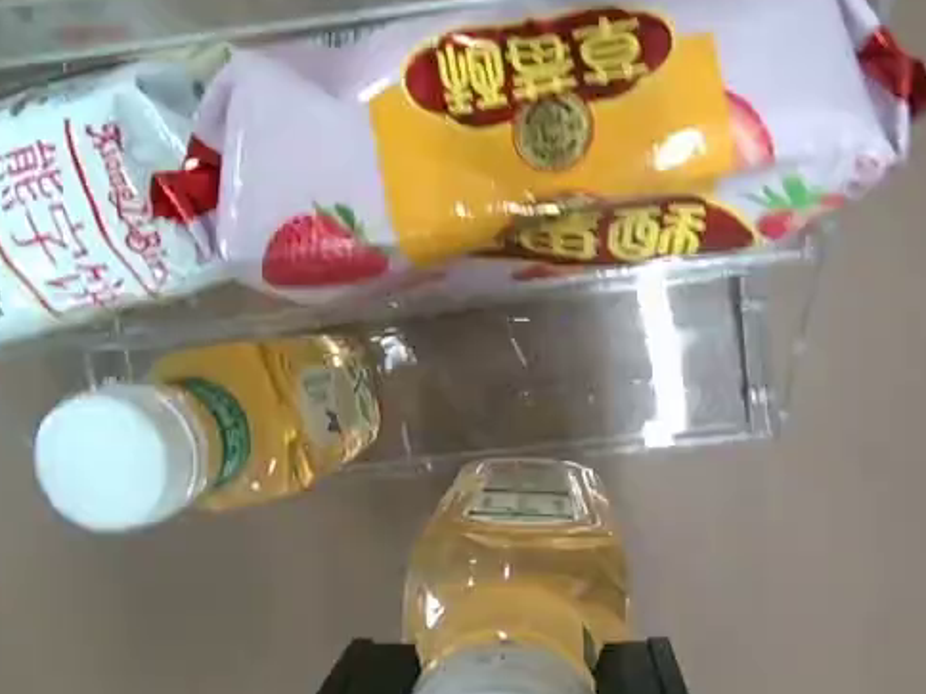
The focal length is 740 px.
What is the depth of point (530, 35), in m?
0.170
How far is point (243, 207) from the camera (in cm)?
17.2
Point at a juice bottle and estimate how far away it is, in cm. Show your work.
Position in the image: (232, 425)
Edges: (189, 350), (222, 510)
Span in the image = sqrt((222 - 189)^2 + (510 - 350)^2) = 163 px
Real span: about 5.6 cm
Distance from the camera = focal length * real span / span in the image = 740 * 5.6 / 163 = 25.4 cm
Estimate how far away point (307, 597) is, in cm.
37.8
